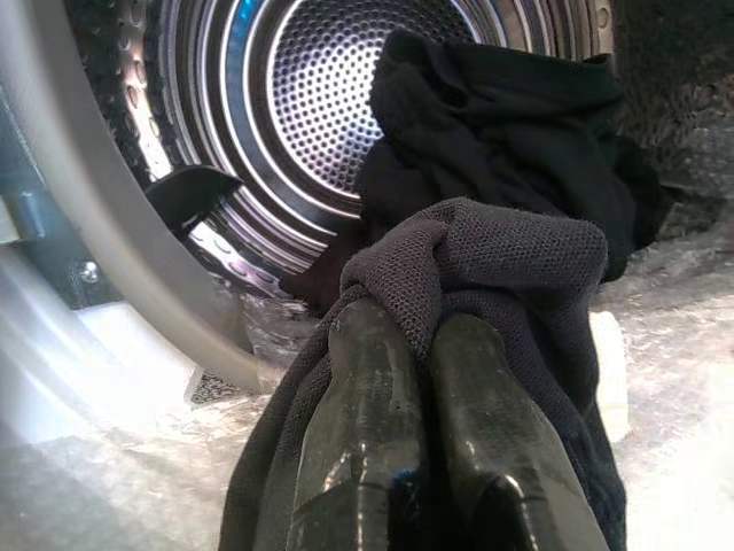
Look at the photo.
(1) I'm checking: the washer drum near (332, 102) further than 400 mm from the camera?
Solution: Yes
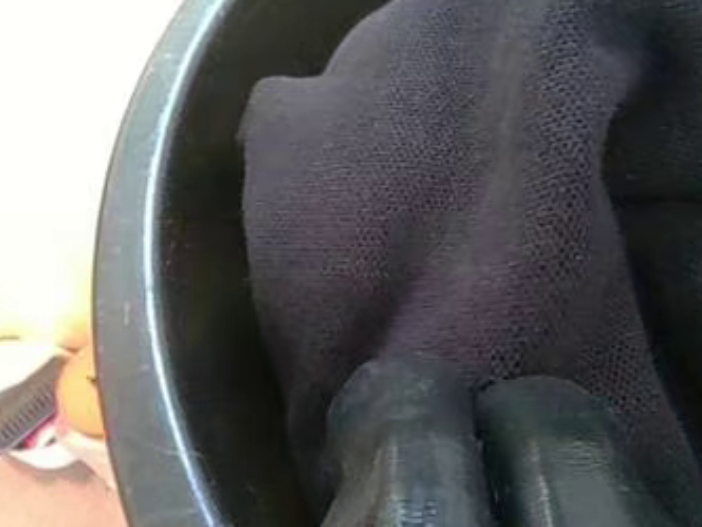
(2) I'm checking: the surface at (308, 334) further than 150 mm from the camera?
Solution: No
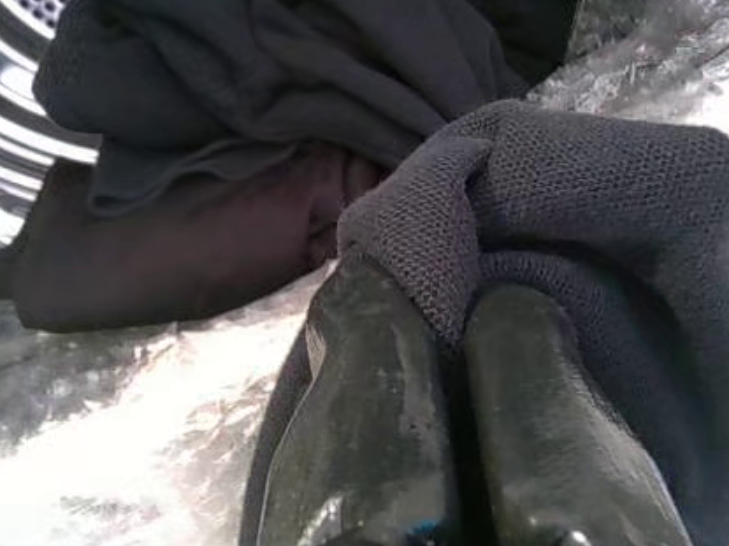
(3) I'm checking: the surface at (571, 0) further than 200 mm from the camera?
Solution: Yes
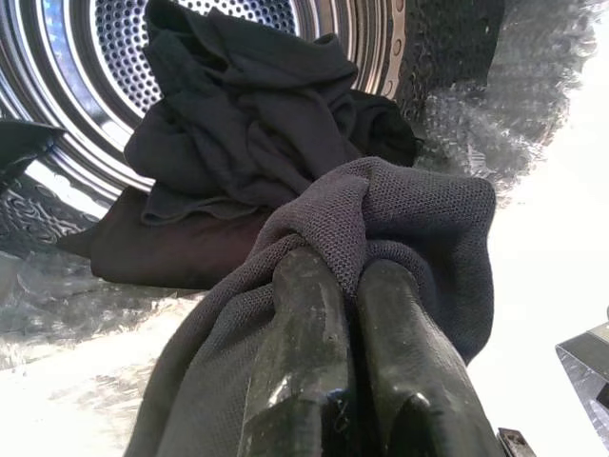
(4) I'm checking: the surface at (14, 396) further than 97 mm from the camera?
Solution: Yes
